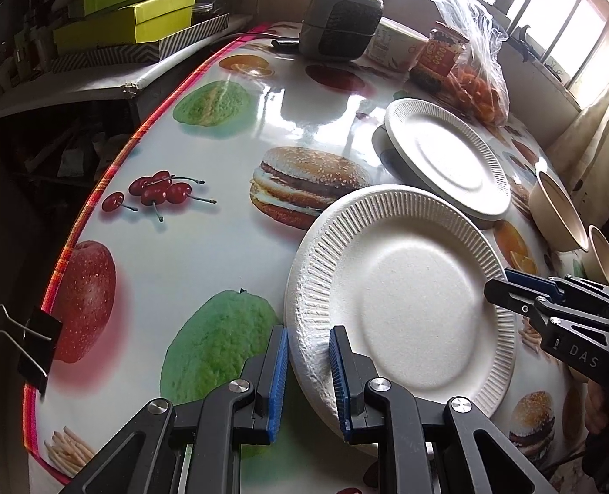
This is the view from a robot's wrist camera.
- Report the depth value at pixel (113, 415).
1: 7.3 in
2: 14.5 in
3: 3.7 in
- 3: 3.7 in
- Distance of pixel (404, 188) from the lens?
1: 10.0 in
2: 4.6 in
3: 3.2 in
4: 6.8 in
- 4: 6.8 in
- Less than 5 in from the camera: is that where pixel (376, 388) is?
1: Yes
2: No
- 1: Yes
- Depth to pixel (196, 211), please.
1: 6.4 in
2: 2.8 in
3: 9.8 in
4: 4.2 in
- 1: 6.4 in
- Could you estimate how far pixel (299, 268) is from the camera?
1: 5.2 in
2: 3.1 in
- 1: 5.2 in
